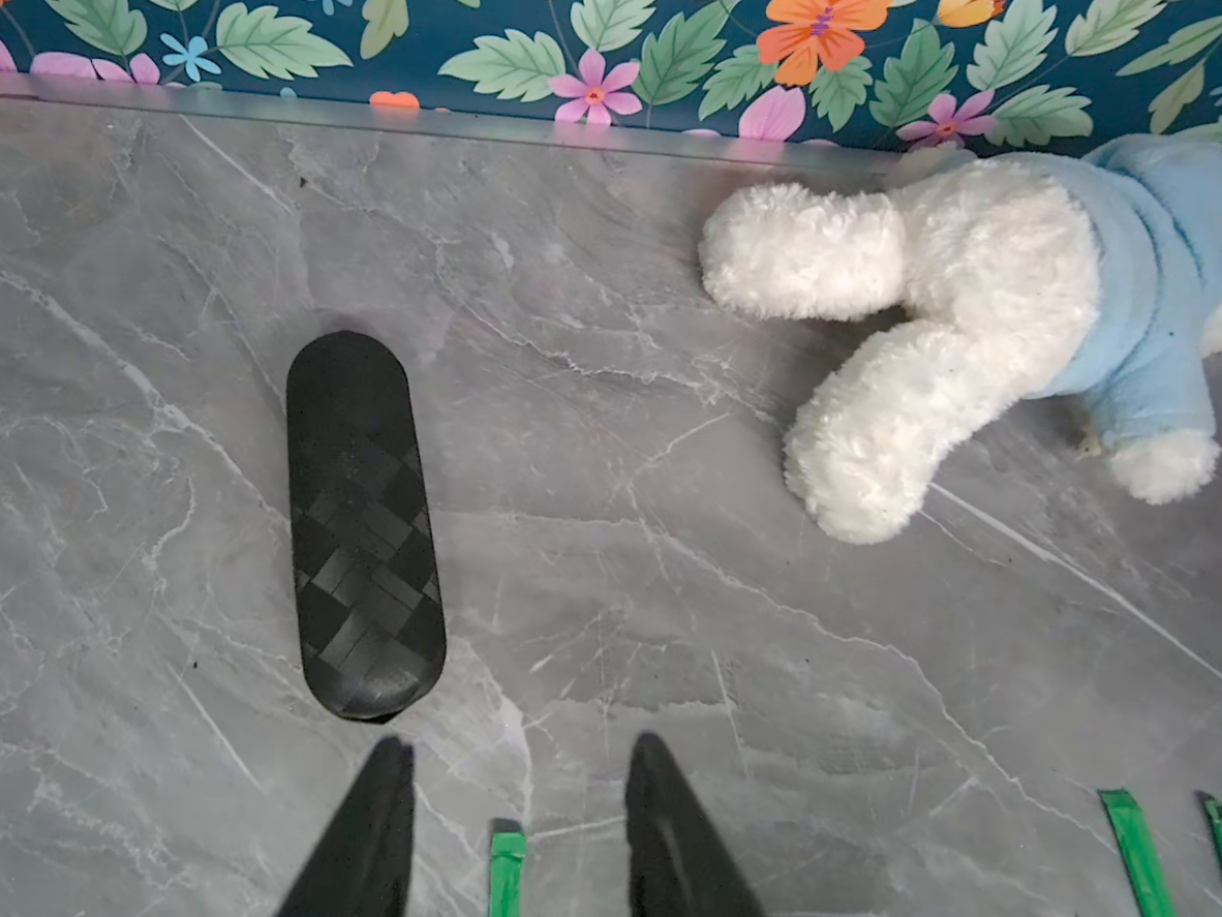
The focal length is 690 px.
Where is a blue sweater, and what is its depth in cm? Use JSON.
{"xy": [1165, 194], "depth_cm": 32.4}
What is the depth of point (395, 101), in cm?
44.4
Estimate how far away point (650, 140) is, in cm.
45.8
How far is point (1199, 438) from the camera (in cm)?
31.7
